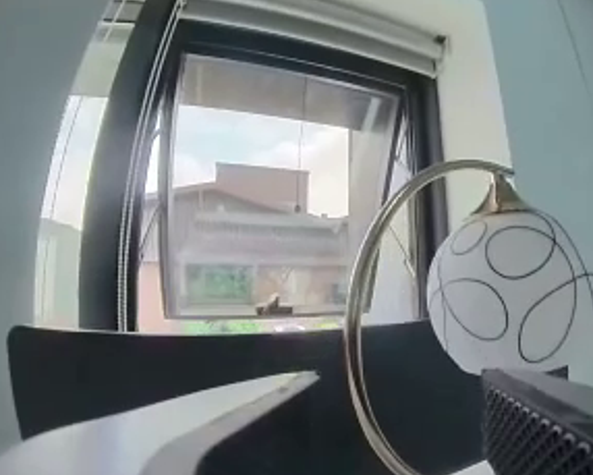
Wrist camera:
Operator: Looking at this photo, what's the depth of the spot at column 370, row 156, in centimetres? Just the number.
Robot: 95.9
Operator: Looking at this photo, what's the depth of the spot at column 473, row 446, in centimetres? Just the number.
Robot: 35.3
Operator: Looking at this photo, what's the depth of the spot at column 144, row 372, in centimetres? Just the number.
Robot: 32.5
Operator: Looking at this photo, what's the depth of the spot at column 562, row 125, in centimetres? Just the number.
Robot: 60.6
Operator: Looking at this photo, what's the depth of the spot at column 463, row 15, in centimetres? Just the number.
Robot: 63.5
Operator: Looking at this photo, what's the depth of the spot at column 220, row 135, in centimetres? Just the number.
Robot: 93.9
